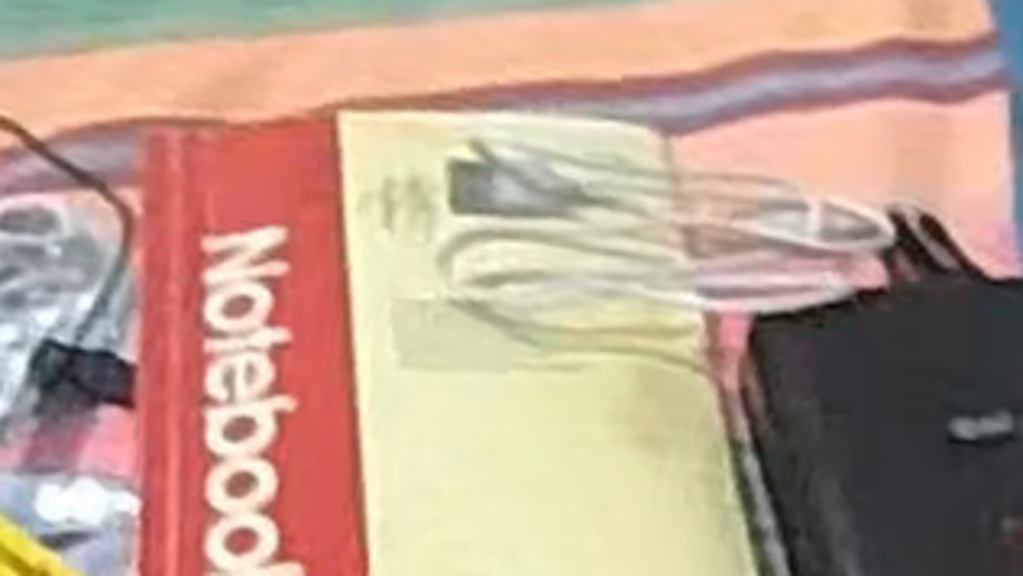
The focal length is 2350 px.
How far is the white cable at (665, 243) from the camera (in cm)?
59.2
